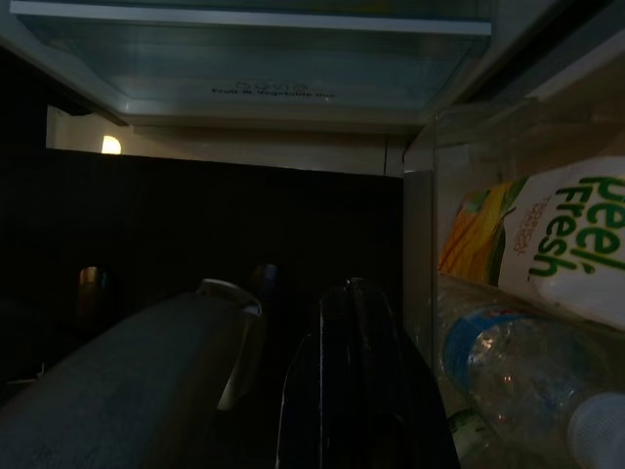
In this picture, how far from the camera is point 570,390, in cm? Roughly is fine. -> Approx. 17 centimeters
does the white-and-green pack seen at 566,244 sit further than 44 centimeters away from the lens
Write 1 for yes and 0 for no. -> 0
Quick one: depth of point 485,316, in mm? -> Approx. 229 millimeters
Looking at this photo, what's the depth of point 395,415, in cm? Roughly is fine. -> Approx. 6 centimeters
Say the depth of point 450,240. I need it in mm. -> Approx. 321 millimeters
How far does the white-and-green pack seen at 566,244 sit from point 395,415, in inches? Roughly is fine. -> Approx. 6 inches
